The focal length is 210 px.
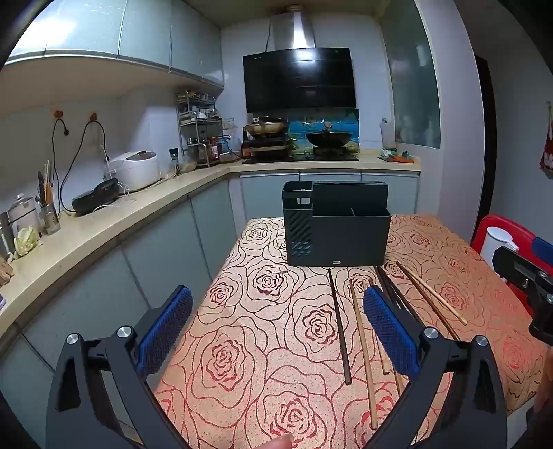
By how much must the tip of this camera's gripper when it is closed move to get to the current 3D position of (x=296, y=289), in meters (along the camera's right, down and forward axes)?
(0.037, 0.075, 0.248)

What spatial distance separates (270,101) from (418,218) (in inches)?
53.98

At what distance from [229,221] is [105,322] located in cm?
100.1

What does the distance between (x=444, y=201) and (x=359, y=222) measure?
85.0 cm

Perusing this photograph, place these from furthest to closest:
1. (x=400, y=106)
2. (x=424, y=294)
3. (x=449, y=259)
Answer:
(x=400, y=106) → (x=449, y=259) → (x=424, y=294)

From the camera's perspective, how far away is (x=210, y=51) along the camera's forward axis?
121.5 cm

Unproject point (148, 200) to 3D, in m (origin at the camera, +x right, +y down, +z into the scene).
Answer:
(-0.482, -0.109, 0.696)

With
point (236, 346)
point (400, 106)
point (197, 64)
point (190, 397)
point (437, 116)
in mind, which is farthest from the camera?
point (400, 106)

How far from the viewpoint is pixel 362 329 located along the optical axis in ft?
0.886

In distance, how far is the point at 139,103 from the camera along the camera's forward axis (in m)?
0.958

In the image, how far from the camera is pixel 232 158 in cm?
152.0

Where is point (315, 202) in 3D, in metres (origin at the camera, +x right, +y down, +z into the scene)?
(0.079, -0.053, 0.423)

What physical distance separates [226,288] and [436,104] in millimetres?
1218

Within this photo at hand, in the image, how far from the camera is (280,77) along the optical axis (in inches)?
52.64

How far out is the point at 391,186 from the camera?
112.9 cm

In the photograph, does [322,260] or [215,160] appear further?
[215,160]

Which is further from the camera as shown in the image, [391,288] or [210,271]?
[210,271]

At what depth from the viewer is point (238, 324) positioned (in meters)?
0.309

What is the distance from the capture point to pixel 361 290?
1.152ft

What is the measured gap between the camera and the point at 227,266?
46.9 cm

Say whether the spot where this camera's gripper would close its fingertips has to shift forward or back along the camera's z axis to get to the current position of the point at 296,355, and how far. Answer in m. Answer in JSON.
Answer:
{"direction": "forward", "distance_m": 0.119}

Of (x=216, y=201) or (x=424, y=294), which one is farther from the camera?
(x=216, y=201)

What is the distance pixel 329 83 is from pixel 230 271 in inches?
60.90

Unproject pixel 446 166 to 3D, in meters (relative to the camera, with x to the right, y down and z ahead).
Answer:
(0.835, -0.306, 0.766)

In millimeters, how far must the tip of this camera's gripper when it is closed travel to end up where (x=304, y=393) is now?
174

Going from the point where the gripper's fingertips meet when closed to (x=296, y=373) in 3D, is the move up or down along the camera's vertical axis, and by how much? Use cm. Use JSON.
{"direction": "down", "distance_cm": 14.7}

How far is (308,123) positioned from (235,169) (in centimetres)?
76.3
